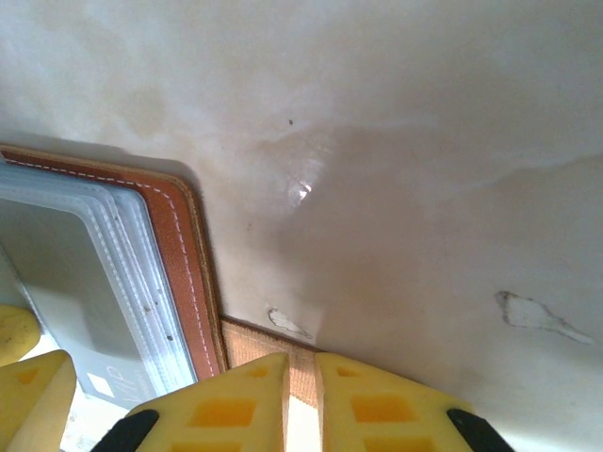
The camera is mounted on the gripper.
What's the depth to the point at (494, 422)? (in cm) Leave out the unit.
8.1
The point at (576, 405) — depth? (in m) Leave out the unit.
0.070
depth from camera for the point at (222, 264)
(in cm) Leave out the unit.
8.8
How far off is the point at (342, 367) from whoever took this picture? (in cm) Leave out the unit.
8.1
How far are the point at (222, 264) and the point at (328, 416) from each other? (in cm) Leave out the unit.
4.2
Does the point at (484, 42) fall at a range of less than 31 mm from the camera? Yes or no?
no
